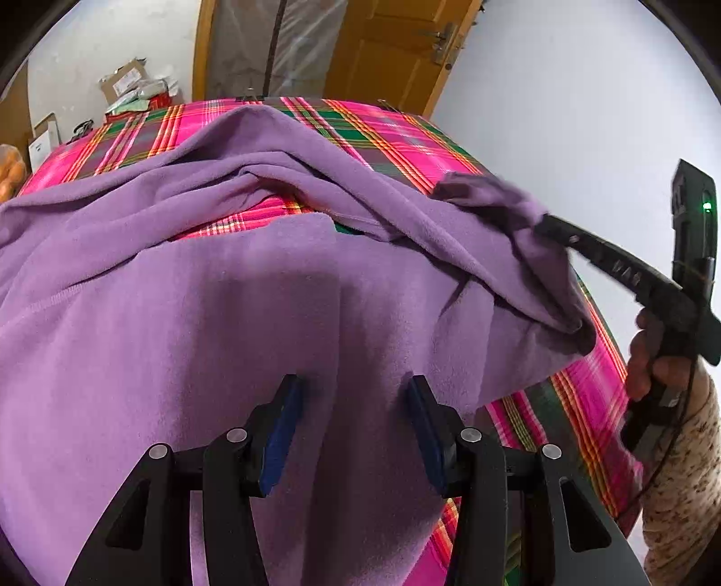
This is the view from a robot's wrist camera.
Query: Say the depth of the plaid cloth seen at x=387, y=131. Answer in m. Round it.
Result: 0.35m
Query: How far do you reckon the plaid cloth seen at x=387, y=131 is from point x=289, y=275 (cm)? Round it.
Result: 34cm
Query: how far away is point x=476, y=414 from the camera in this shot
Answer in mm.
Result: 144mm
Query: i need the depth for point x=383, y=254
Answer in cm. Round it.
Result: 18cm
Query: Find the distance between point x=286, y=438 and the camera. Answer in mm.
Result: 87mm
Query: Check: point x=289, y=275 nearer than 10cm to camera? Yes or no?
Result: no
